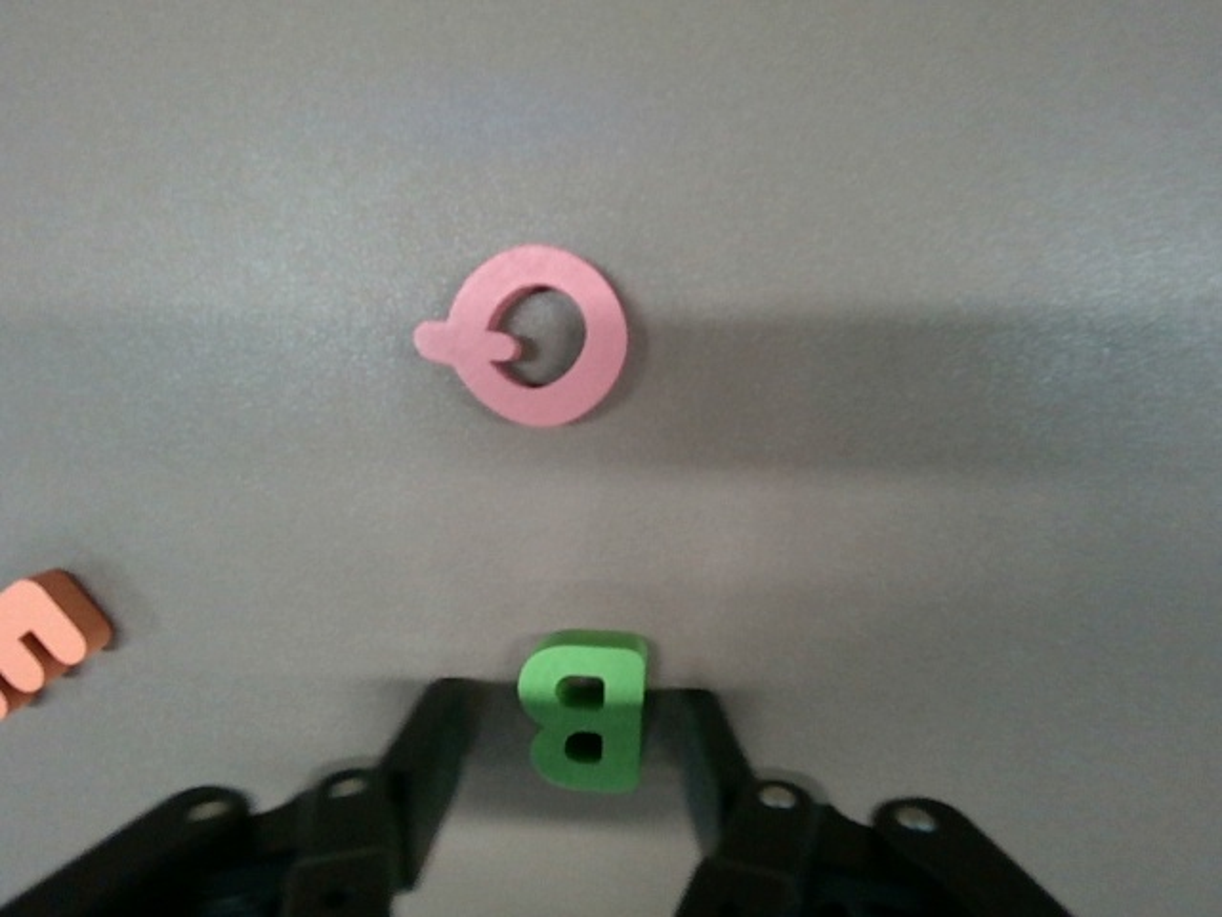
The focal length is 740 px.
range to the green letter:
15.2 cm
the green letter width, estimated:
2.3 cm
